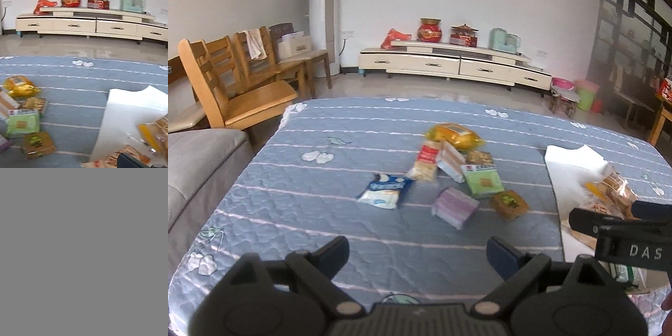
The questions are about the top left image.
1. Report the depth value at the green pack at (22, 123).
31.1 centimeters
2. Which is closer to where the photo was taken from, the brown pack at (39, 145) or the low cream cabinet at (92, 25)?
the brown pack
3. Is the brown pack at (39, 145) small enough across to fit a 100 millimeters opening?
yes
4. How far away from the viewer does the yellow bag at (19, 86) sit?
38.7 centimeters
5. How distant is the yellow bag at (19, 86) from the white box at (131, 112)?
23.0 centimeters
